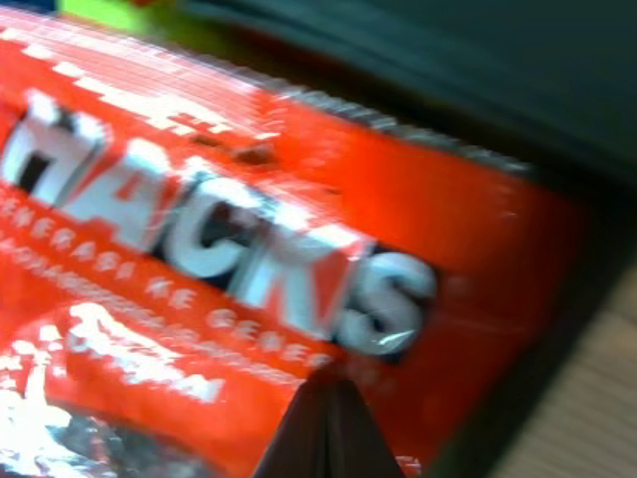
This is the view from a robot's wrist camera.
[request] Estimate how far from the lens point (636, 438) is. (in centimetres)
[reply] 15.9 cm
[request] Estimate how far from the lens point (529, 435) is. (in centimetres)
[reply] 16.7 cm
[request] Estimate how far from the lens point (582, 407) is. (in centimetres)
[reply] 16.0 cm
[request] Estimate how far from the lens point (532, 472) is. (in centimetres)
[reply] 17.0 cm
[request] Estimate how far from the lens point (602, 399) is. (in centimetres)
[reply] 15.8 cm
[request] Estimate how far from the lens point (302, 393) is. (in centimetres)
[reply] 8.8 cm
